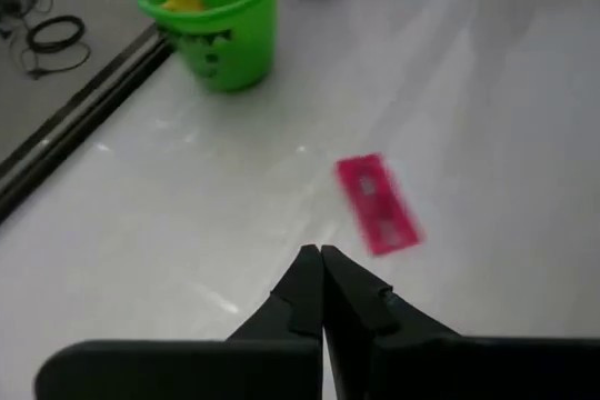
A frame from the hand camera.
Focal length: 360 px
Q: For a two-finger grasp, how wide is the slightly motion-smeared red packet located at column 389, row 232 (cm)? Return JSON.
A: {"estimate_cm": 4.7}
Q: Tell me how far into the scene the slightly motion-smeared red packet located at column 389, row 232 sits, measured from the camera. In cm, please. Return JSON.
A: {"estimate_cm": 35.8}
